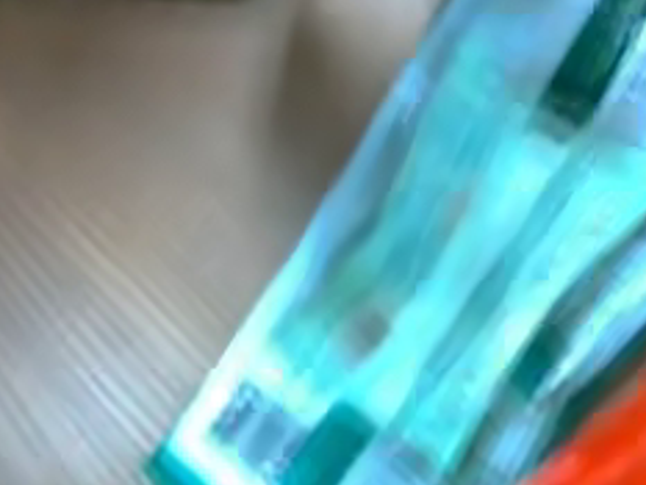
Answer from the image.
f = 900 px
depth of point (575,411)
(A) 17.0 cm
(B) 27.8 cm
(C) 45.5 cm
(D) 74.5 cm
(B)
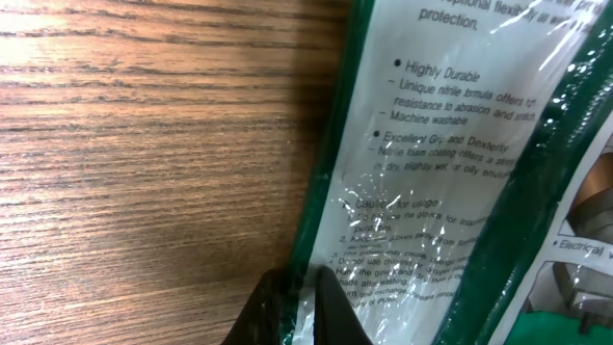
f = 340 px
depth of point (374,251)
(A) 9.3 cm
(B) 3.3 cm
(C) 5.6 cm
(A)
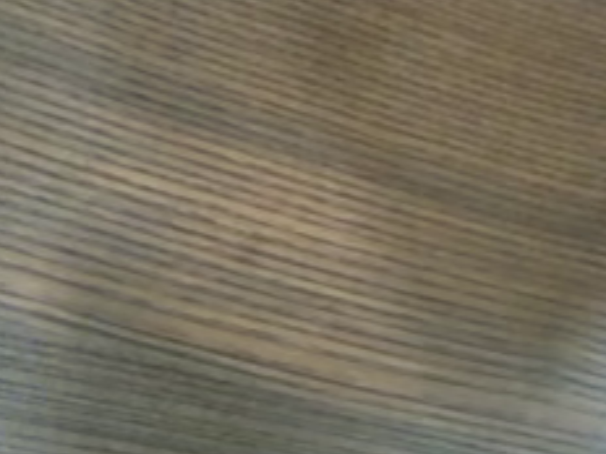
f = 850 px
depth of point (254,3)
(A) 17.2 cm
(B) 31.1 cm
(A)
